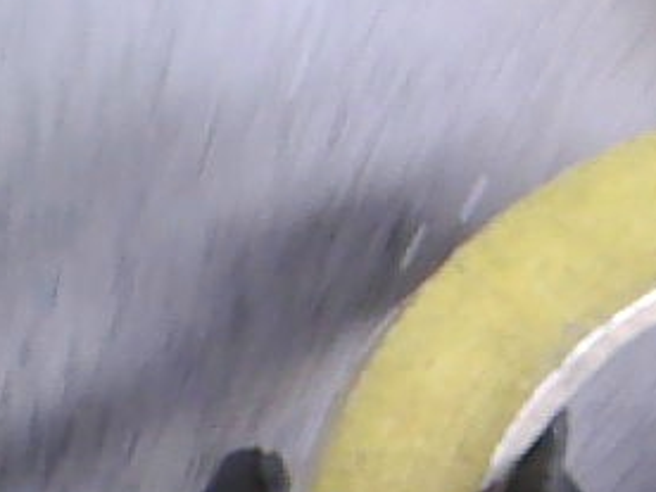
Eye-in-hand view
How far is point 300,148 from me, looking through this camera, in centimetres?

I'd say 22.6 cm.

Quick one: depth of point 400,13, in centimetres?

I'd estimate 23.8 cm.

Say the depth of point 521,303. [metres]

Its depth is about 0.114 m.

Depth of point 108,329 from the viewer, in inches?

Depth: 8.2 in.

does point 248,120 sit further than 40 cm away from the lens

Nope

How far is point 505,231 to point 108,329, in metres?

~0.110 m

